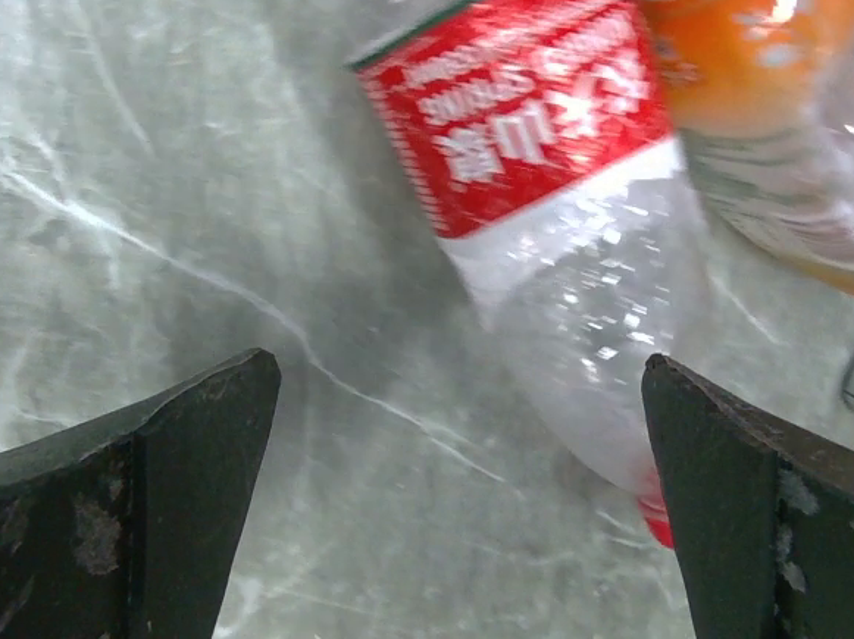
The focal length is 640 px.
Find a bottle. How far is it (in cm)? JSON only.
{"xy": [504, 66], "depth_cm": 13.2}
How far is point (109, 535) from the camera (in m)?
0.083
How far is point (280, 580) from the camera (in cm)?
20.5
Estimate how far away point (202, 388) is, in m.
0.114
